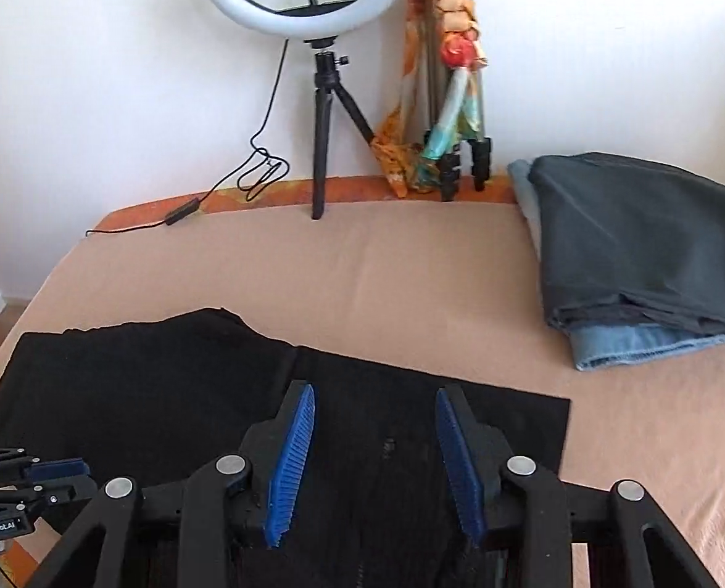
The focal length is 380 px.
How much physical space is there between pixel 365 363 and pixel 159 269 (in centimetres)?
34.1

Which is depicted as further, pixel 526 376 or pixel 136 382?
pixel 136 382

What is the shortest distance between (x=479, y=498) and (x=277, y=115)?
546 millimetres

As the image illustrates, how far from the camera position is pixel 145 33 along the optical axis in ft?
1.34

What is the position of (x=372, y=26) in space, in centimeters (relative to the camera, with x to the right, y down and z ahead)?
(1.1, -33.3, 38.7)

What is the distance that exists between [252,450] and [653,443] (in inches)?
11.51

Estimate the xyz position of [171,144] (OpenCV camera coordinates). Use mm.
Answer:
(-325, -254, 553)

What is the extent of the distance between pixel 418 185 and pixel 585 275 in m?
0.28

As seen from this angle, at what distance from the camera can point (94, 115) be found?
51.7cm

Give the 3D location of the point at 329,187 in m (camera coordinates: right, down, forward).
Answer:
(-0.048, -0.156, 0.541)

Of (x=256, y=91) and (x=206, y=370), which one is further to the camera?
(x=256, y=91)

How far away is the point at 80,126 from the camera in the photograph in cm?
53.5

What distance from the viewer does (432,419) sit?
259 mm

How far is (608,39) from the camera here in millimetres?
325

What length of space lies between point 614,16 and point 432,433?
20.58 inches

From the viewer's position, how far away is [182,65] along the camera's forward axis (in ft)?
1.47

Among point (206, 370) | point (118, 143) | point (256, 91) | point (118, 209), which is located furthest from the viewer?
point (118, 209)

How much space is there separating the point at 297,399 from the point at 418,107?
43.7cm

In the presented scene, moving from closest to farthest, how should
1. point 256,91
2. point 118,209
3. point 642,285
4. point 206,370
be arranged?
point 642,285, point 206,370, point 256,91, point 118,209

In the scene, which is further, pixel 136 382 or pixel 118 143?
pixel 118 143

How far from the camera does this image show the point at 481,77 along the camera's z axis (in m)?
0.38

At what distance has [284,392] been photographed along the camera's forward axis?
0.29 meters

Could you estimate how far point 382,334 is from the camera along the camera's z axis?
1.096 ft
